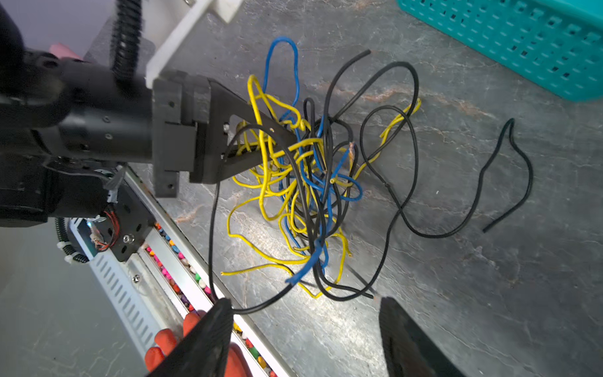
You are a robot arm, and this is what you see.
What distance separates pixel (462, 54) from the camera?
21.4 cm
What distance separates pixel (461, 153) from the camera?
20.4 cm
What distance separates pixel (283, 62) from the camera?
27.7 cm
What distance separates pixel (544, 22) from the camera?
13.6 cm
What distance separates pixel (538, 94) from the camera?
19.1 cm
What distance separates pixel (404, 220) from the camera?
21.1 cm
